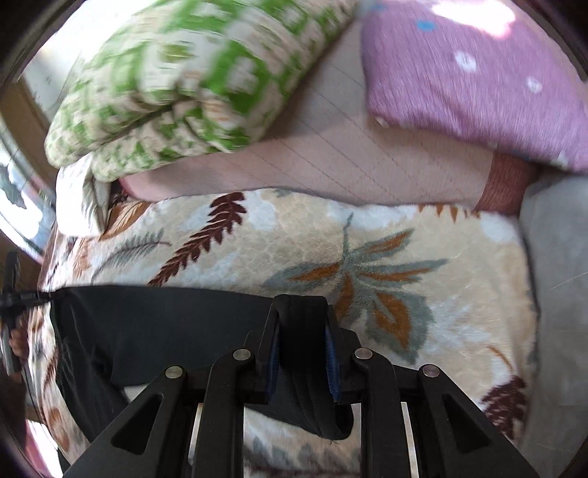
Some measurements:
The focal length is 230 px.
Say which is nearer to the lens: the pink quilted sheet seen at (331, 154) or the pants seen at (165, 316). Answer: The pants is closer to the camera.
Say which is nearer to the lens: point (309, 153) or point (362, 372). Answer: Point (362, 372) is closer to the camera.
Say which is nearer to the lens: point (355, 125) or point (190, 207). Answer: Point (355, 125) is closer to the camera.
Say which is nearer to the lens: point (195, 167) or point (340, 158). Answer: Point (340, 158) is closer to the camera.
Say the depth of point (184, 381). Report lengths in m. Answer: It's about 0.060m away.
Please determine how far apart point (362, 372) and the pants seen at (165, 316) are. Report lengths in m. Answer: Best guess: 0.194m.
